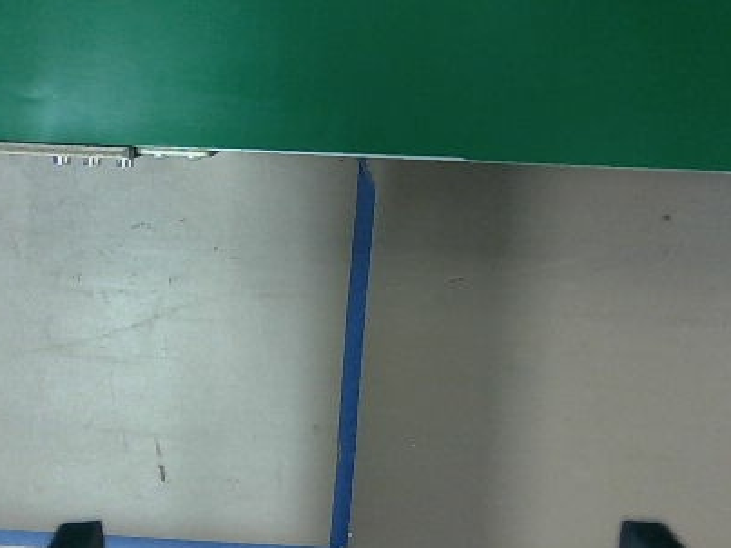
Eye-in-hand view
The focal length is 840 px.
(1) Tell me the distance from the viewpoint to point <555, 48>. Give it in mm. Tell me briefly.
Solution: The distance between the lens and point <555, 48> is 369 mm.
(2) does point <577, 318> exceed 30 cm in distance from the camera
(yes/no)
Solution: yes
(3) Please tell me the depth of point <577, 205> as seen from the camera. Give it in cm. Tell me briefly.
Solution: Point <577, 205> is at a depth of 45.5 cm.
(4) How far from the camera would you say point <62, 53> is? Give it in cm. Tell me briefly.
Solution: The estimated depth of point <62, 53> from the camera is 35.1 cm.
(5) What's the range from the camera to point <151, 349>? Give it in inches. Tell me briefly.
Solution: Point <151, 349> appears at a camera distance of 17.9 in.
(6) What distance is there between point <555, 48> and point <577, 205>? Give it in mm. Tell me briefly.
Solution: The distance from point <555, 48> to point <577, 205> is 110 mm.
